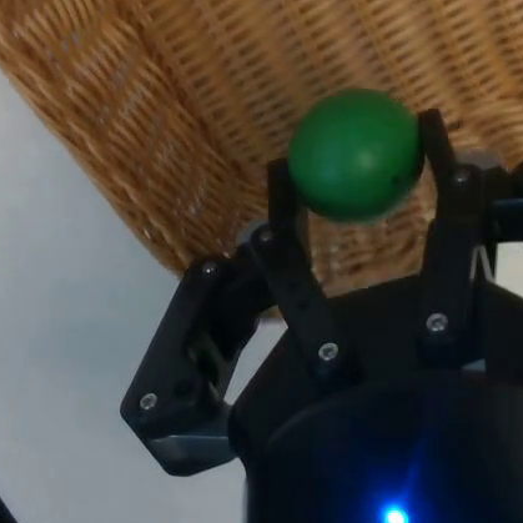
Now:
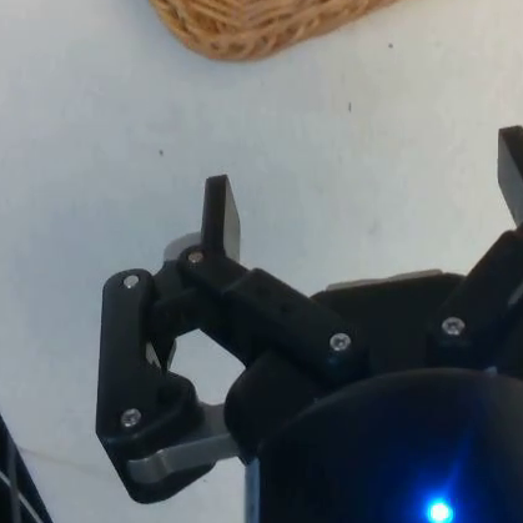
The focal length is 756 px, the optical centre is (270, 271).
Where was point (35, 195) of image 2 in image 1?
[80, 404]
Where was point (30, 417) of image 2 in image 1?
out of view
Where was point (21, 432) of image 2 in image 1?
out of view
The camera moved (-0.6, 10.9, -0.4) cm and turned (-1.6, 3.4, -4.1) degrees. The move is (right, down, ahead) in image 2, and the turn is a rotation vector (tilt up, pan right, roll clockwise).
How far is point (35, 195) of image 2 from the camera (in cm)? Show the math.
Same point in image 1: (80, 404)
Lens distortion: small
Without the rotation = (80, 404) rotated by (1.6, -3.4, 4.1) degrees = (24, 369)
Shift in y = 369 − 195 = 174 px
Pixels from centre = 369 − 271 = 98 px
Depth = (focal length × move down − pixels from centre × move ahead) / shift = (756 × 10.9 − 98 × (-0.4)) / 174 = (8240.4 − (-39.2)) / 174 = 8279.6 / 174 = 47.6 cm
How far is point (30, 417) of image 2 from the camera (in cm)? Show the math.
Same point in image 1: out of view, so can't triangulate
Estimated depth ≈ 62.1 cm
